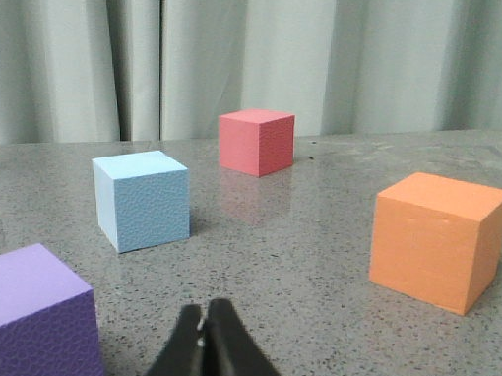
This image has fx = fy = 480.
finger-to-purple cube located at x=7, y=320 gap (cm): 10.9
